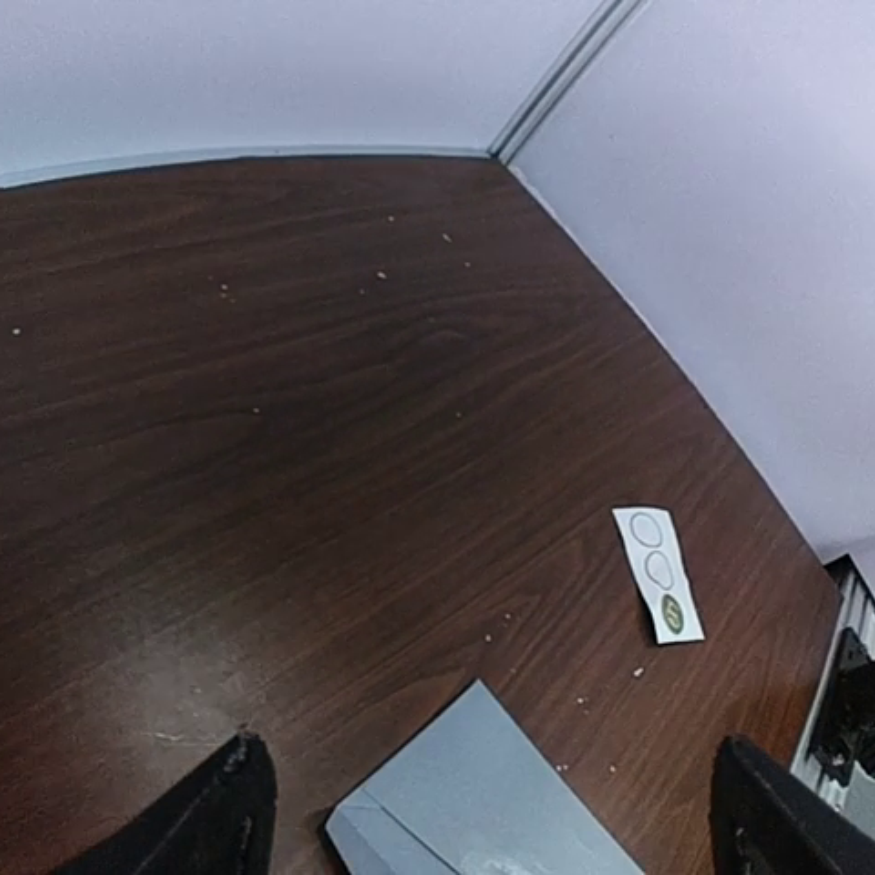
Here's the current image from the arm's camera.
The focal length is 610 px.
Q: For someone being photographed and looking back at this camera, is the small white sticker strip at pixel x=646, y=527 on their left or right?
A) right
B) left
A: B
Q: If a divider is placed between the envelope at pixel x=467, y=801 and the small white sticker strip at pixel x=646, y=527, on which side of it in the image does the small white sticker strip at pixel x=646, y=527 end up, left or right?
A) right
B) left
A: A
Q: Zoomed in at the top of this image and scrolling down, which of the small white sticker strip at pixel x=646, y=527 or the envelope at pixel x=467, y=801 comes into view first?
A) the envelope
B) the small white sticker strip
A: B
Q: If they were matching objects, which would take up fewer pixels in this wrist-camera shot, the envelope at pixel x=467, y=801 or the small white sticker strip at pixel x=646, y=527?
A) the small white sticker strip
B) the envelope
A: A
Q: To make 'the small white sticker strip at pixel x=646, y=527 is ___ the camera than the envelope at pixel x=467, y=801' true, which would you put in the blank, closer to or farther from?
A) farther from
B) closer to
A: A
